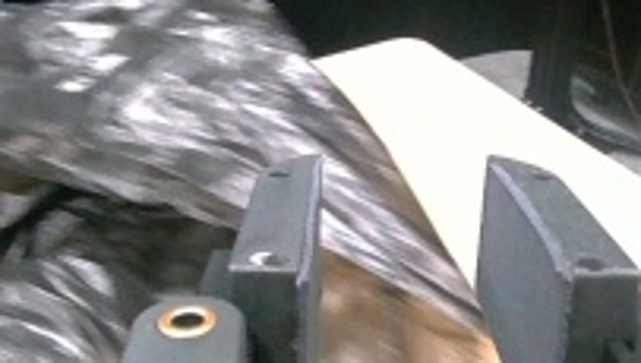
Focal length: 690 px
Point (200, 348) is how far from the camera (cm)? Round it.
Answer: 7 centimetres
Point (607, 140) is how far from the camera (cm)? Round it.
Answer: 174 centimetres
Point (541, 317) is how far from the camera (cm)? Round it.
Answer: 8 centimetres
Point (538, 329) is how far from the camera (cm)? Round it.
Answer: 8 centimetres
